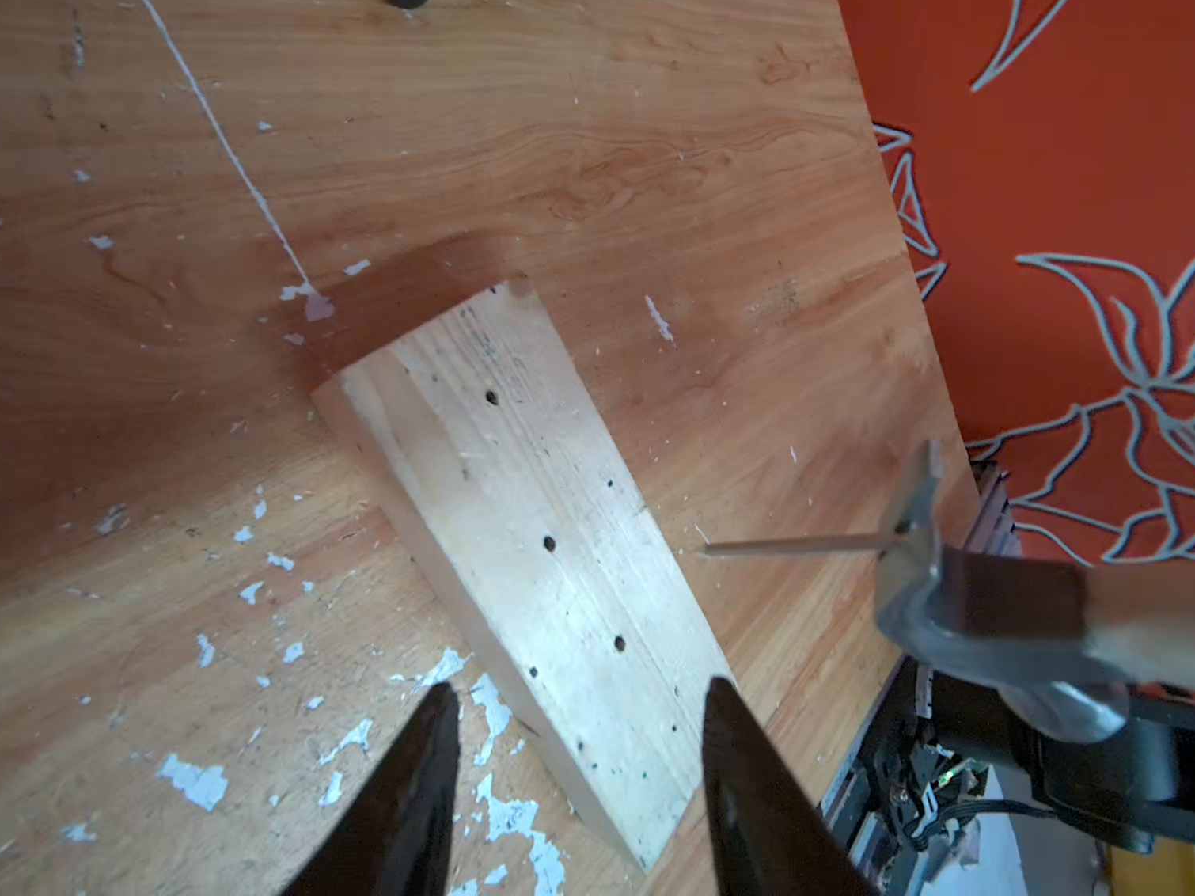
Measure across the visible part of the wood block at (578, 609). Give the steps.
Real span ~ 19.6 cm
Edges: (415, 331), (689, 798)
Apparent span = sqrt((689 - 415)**2 + (798 - 331)**2) = 541 px
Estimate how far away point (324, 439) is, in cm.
18.4
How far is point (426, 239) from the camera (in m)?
0.217
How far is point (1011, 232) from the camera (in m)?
0.539
